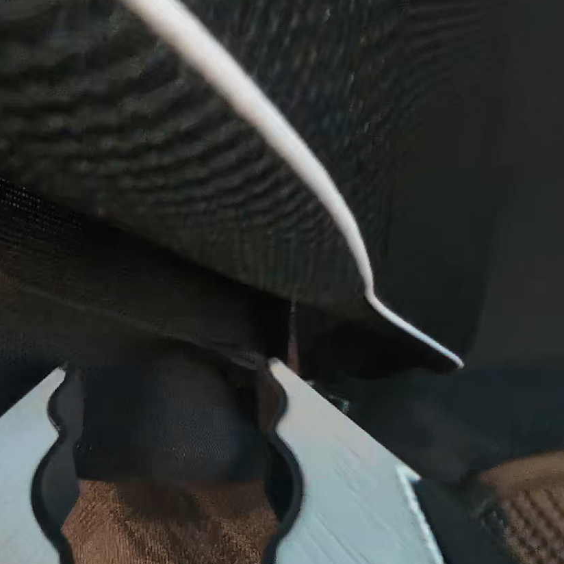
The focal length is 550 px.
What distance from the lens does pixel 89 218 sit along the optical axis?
153 mm

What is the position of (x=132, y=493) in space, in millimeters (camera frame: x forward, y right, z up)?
(858, -253, -357)

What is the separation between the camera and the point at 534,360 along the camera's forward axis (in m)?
0.329

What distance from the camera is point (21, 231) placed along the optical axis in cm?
13.4

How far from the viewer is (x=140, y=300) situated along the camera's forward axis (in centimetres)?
17.0

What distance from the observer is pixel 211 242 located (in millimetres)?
114

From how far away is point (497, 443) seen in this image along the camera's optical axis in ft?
1.040

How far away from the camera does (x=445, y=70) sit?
0.239 m

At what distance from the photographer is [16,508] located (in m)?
0.075

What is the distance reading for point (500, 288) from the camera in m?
0.346
